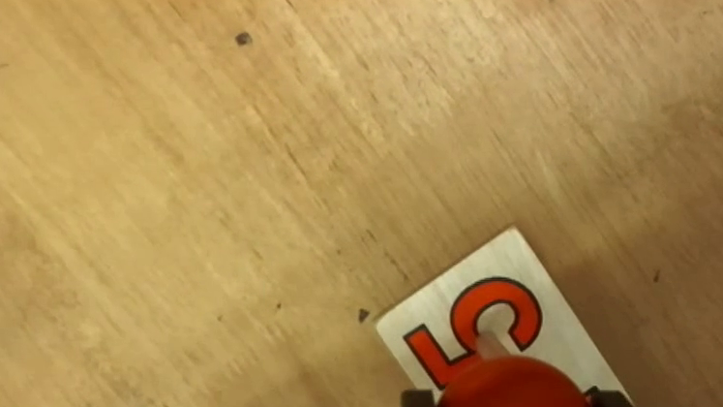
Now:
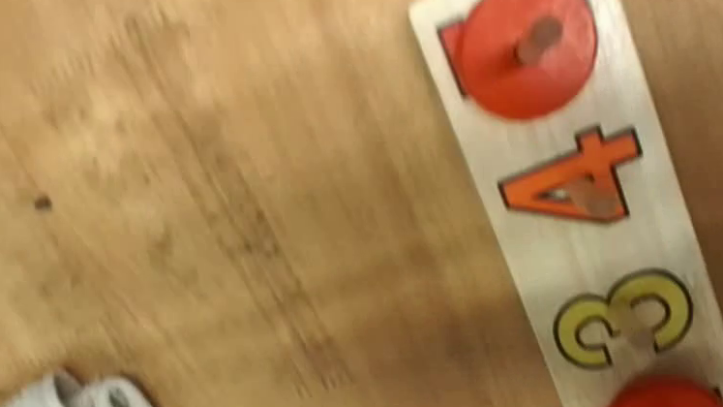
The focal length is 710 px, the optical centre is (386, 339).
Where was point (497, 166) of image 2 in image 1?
out of view
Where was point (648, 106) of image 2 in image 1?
hidden
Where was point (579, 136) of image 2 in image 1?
out of view
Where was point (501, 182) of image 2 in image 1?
out of view
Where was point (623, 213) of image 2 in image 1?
out of view
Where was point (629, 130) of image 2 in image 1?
out of view
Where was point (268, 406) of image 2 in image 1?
out of view
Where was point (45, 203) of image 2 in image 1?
out of view
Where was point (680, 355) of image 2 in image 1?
out of view
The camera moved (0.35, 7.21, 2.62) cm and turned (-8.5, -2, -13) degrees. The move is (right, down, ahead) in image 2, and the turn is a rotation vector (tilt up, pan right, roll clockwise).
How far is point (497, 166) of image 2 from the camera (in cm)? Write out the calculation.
Match in image 1: out of view, so can't triangulate
Depth ≈ 21.7 cm
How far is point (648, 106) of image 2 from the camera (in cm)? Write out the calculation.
Match in image 1: hidden, so can't triangulate
Depth ≈ 20.7 cm
